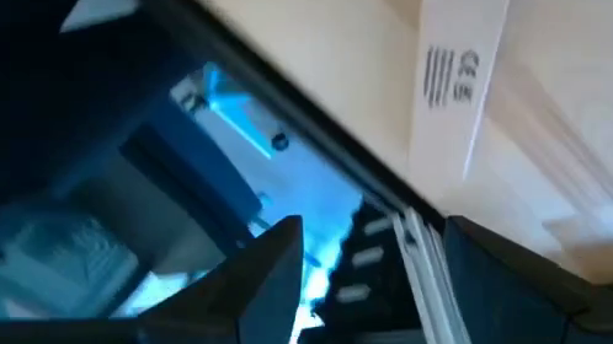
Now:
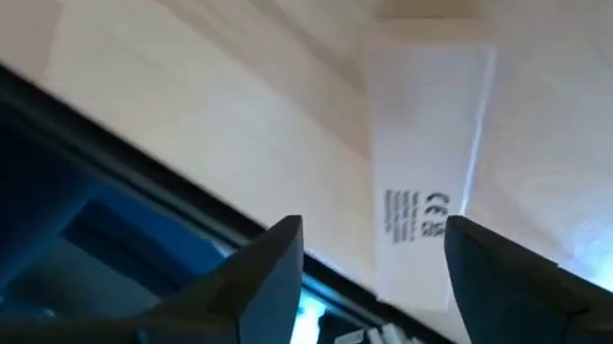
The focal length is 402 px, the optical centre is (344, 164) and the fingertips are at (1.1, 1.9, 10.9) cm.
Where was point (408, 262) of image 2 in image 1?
[437, 132]
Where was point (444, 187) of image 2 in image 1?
[476, 46]
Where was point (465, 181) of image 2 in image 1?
[493, 48]
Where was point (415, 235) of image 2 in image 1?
[447, 100]
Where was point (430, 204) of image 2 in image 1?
[462, 65]
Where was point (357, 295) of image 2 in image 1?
[387, 177]
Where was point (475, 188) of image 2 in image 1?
[500, 57]
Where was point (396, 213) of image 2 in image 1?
[434, 74]
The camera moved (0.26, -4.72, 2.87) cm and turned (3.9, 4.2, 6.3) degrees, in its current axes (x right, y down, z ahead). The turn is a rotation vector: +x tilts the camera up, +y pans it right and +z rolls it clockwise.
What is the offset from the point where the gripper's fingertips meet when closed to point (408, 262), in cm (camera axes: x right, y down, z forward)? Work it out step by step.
In image 1: (437, 132)
Lens distortion: small
Corrected for the turn = (437, 132) rotated by (-3.9, -4.2, -6.3) degrees = (404, 151)
Shift in y = 151 - 262 = -111 px
Pixels from centre = 151 - 164 = -13 px
Depth = (focal length × move down - pixels from centre × move ahead) / shift = (402 × (-4.72) - (-13) × 2.87) / (-111) = (-1897.44 - (-37.31)) / (-111) = -1860.13 / (-111) = 16.8 cm
Right of the camera = (x - centre x) × depth / focal length = (408 - 344) × 16.8 / 402 = 2.7 cm
Down from the camera = (y - centre y) × depth / focal length = (262 - 164) × 16.8 / 402 = 4.1 cm
From the fingertips = (right, down, depth) - fingertips = (2.7, 4.1, 16.8) - (1.1, 1.9, 10.9) = (1.6, 2.2, 5.9) cm
Between the fingers? no
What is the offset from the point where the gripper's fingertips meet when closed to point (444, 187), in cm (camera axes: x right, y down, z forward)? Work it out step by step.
In image 1: (476, 46)
Lens distortion: small
Corrected for the turn = (476, 46) rotated by (-3.9, -4.2, -6.3) degrees = (430, 66)
Shift in y = 66 - 187 = -121 px
Pixels from centre = 66 - 164 = -98 px
Depth = (focal length × move down - pixels from centre × move ahead) / shift = (402 × (-4.72) - (-98) × 2.87) / (-121) = (-1897.44 - (-281.26)) / (-121) = -1616.18 / (-121) = 13.4 cm
Right of the camera = (x - centre x) × depth / focal length = (444 - 344) × 13.4 / 402 = 3.3 cm
Down from the camera = (y - centre y) × depth / focal length = (187 - 164) × 13.4 / 402 = 0.8 cm
From the fingertips = (right, down, depth) - fingertips = (3.3, 0.8, 13.4) - (1.1, 1.9, 10.9) = (2.2, -1.1, 2.5) cm
Between the fingers? no
